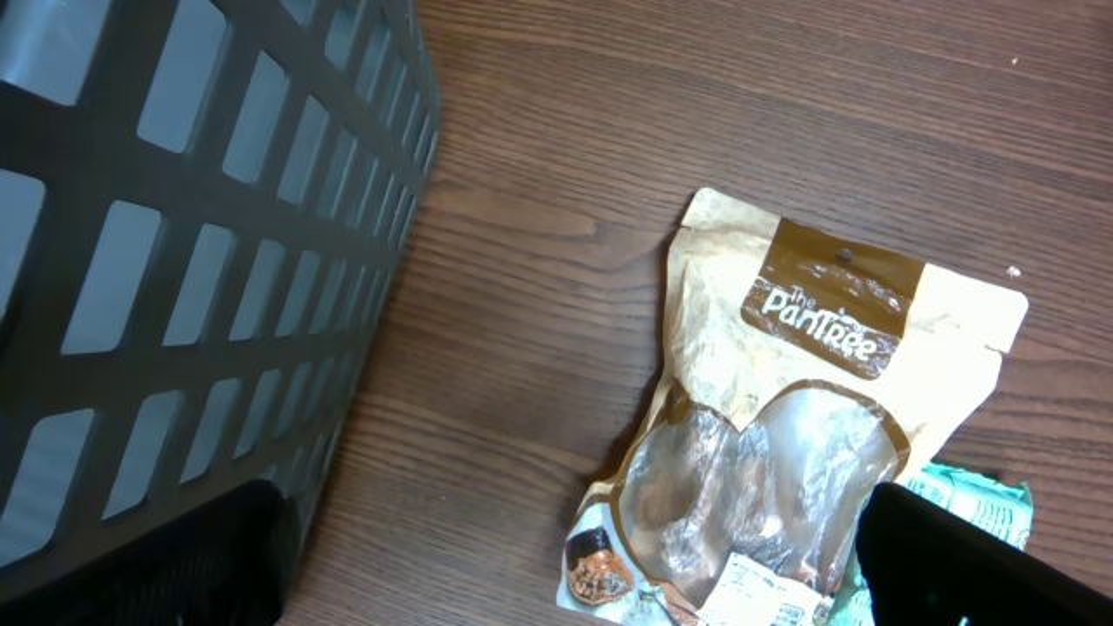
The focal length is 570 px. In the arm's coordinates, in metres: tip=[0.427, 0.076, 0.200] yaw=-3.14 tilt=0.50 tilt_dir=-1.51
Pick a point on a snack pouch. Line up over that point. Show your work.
Snack pouch: pixel (995, 505)
Going straight down, the gripper lands at: (568, 396)
Error right in the image ≈ 0.201 m
Error up in the image ≈ -0.045 m
Image right, in the arm's axes = (cos(yaw), sin(yaw)) = (cos(-3.14), sin(-3.14)) = (-1.000, -0.002)
Image up, in the arm's axes = (-sin(yaw), cos(yaw)) = (0.002, -1.000)
Move = error right × image right + error up × image up = 0.201 × (-1.000, -0.002) + (-0.045) × (0.002, -1.000) = (-0.201, 0.045) m
New position = tip + move = (0.427, 0.076) + (-0.201, 0.045) = (0.226, 0.121) m
Distance to move = √((-0.201)² + 0.045²) = 0.206 m
Lined up already (within 0.02 m)? 0.206 ≥ 0.02, so no
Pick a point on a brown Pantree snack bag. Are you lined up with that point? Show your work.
Brown Pantree snack bag: pixel (837, 341)
Going straight down, the gripper lands at: (568, 396)
Error right in the image ≈ 0.125 m
Error up in the image ≈ 0.031 m
Image right, in the arm's axes = (cos(yaw), sin(yaw)) = (cos(-3.14), sin(-3.14)) = (-1.000, -0.002)
Image up, in the arm's axes = (-sin(yaw), cos(yaw)) = (0.002, -1.000)
Move = error right × image right + error up × image up = 0.125 × (-1.000, -0.002) + 0.031 × (0.002, -1.000) = (-0.125, -0.031) m
New position = tip + move = (0.427, 0.076) + (-0.125, -0.031) = (0.302, 0.045) m
Distance to move = √((-0.125)² + (-0.031)²) = 0.129 m
Lined up (within 0.02 m)? 0.129 ≥ 0.02, so no
